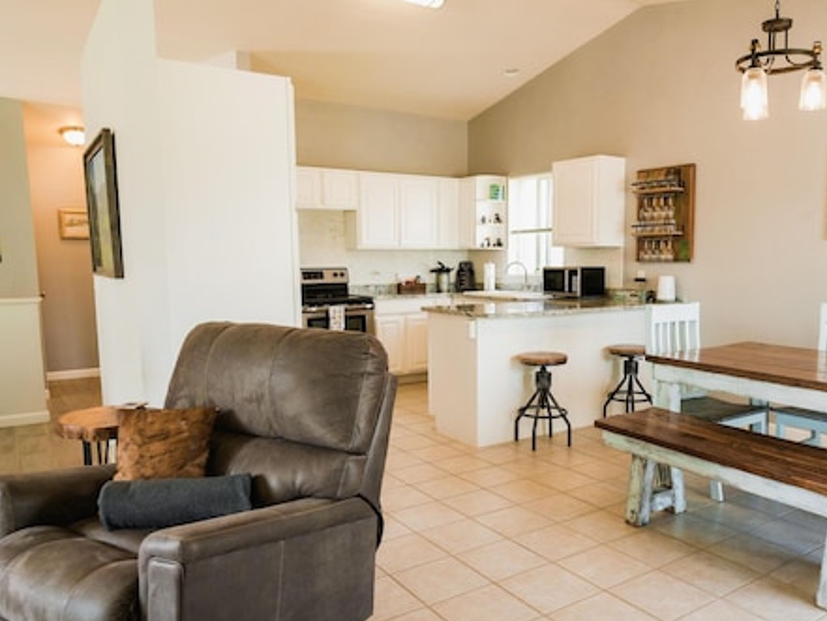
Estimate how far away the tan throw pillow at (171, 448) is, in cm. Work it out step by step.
Edges: (116, 443), (210, 443)
True size ~ 33.0 cm
Apparent size = 210 - 116 = 94 px
Focal length ~ 660 px
Distance from the camera = focal length * true size / apparent size = 660 * 33.0 / 94 = 231.7 cm
